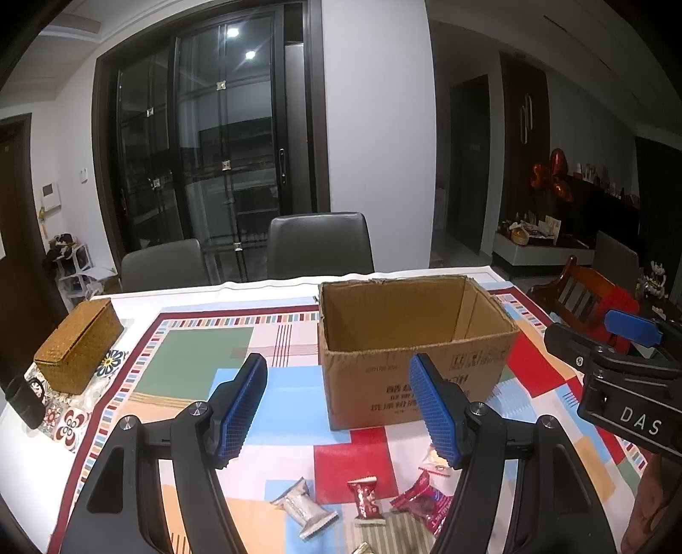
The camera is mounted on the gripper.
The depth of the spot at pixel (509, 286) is 632 mm.
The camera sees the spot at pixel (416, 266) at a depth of 1549 mm.
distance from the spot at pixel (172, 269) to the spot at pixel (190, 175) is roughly 879 mm
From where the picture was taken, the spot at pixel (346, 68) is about 972 mm away.
